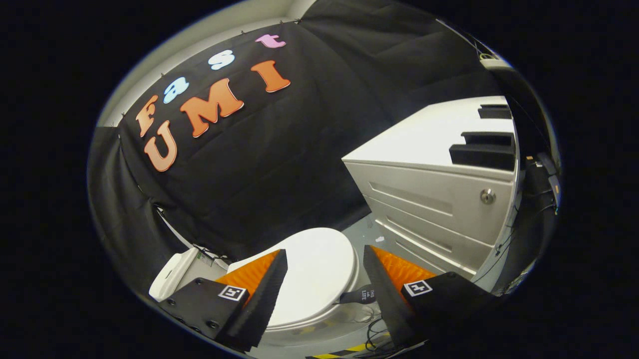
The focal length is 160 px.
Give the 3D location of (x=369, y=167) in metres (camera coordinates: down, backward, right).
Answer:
(-0.048, -0.357, 0.099)

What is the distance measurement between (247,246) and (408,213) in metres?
1.29

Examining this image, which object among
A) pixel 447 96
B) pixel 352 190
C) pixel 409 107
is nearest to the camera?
pixel 447 96

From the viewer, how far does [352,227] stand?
1.35 m

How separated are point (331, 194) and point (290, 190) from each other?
0.981 feet

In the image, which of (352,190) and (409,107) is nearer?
(409,107)

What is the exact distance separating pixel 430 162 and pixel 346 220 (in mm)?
1182

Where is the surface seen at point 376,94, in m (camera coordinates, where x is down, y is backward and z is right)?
(-0.759, -0.971, 0.371)

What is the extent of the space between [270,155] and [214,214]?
666 millimetres

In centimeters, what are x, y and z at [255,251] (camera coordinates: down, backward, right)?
(64.1, -121.6, -59.9)

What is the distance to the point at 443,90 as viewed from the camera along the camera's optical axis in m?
0.64

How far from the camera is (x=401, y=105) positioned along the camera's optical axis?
0.91m

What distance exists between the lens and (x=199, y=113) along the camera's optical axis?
2.426 ft

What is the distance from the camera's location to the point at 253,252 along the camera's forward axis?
3.994ft

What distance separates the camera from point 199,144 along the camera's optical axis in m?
0.81

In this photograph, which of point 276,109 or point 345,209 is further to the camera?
point 345,209

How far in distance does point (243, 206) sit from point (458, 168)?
117.8 centimetres

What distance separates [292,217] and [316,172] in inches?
16.81

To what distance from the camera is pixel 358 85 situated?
947 millimetres

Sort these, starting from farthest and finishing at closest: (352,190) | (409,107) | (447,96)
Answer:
1. (352,190)
2. (409,107)
3. (447,96)

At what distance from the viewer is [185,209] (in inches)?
36.93

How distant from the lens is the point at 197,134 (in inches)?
30.86
